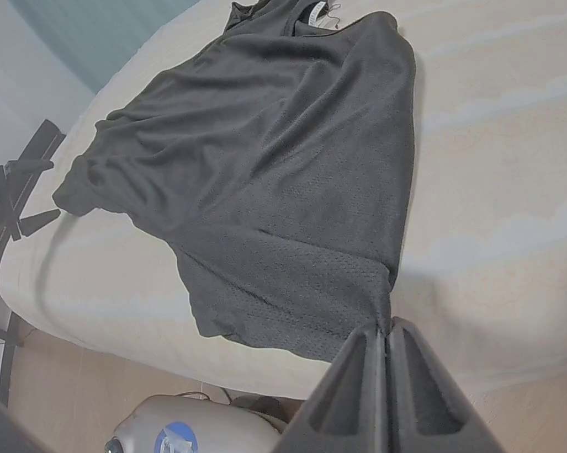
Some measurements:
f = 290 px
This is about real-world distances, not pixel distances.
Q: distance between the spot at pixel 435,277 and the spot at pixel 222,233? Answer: 4.7 inches.
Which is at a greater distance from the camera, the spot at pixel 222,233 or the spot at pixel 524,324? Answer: The spot at pixel 222,233.
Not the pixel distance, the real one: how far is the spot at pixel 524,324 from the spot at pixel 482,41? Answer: 7.3 inches.
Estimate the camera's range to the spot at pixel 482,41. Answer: 5.5 inches.
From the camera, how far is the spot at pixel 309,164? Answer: 6.4 inches.
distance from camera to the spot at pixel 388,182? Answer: 5.0 inches.
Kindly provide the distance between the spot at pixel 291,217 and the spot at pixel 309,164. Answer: 1.3 inches.
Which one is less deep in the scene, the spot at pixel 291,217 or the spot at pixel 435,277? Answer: The spot at pixel 435,277.
